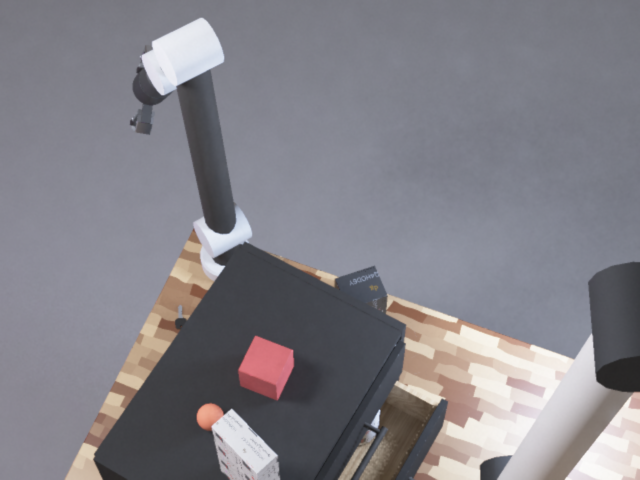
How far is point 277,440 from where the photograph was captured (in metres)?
1.86

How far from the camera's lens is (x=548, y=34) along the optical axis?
3524 millimetres

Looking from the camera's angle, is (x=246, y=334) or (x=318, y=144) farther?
(x=318, y=144)

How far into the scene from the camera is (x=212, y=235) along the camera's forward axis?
216.7 centimetres

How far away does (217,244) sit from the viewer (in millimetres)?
2172

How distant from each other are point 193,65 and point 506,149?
1688 millimetres

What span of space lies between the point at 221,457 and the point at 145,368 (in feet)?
1.58

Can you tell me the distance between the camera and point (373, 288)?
215.7cm

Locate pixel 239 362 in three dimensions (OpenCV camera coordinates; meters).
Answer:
(-0.121, 0.184, 1.917)

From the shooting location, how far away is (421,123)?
3.38 m

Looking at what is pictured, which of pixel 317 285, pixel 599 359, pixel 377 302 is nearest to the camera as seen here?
pixel 599 359

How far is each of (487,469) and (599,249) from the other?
4.472 feet

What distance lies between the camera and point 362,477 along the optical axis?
209.6 cm

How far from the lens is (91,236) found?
10.558 feet

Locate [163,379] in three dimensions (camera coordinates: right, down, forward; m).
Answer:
(-0.233, 0.208, 1.904)

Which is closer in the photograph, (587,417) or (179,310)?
(587,417)

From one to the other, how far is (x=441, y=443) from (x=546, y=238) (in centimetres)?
118.1
